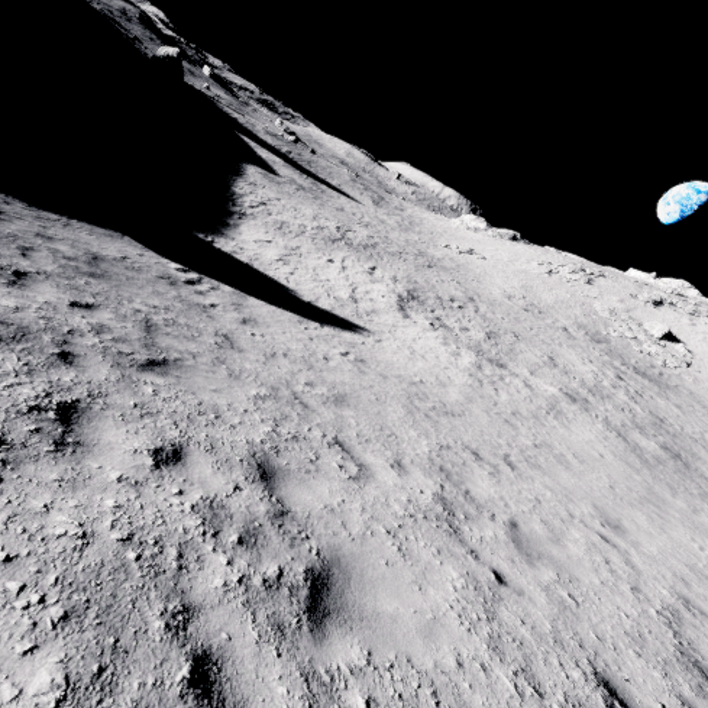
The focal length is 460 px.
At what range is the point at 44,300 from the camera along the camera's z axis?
6.60 metres

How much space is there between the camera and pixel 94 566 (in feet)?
9.45

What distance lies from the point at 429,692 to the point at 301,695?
1085mm

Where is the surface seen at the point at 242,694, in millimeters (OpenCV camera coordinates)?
(-637, 1911, 2652)

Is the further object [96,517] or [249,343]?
[249,343]

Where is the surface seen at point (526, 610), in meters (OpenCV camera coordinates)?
(1.85, 2.78, 5.33)

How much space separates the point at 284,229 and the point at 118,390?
25.7 metres

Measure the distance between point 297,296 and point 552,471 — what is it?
1173 cm

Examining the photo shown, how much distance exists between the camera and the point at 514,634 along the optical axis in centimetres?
474

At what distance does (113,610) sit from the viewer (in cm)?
268

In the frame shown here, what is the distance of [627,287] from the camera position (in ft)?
183

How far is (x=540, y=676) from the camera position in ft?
14.2

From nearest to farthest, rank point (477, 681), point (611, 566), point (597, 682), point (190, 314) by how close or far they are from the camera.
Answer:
1. point (477, 681)
2. point (597, 682)
3. point (611, 566)
4. point (190, 314)

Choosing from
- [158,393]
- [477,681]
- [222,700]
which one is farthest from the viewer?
[158,393]

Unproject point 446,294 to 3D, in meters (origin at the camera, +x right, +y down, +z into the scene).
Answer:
(6.06, -4.03, 31.19)

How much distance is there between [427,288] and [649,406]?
13.6 m

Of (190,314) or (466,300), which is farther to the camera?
(466,300)

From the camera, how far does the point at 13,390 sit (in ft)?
13.6

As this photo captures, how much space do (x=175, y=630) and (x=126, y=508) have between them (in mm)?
1117

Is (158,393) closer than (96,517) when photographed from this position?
No

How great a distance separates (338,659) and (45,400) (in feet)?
11.4

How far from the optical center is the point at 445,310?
2758cm

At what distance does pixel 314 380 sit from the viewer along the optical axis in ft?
33.8
